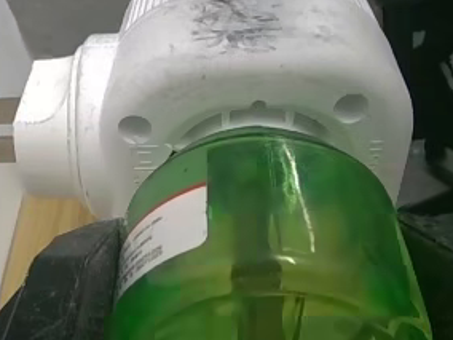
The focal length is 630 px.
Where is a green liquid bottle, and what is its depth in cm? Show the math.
Location: (267, 328)
Endpoints: (118, 288), (417, 288)
Size in pixels = 417 - 118 = 299 px
True size: about 3.7 cm
Depth = focal length * true size / size in pixels = 630 * 3.7 / 299 = 7.8 cm
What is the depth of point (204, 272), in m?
0.071
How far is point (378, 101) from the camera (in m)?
0.096
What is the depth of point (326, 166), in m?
0.084
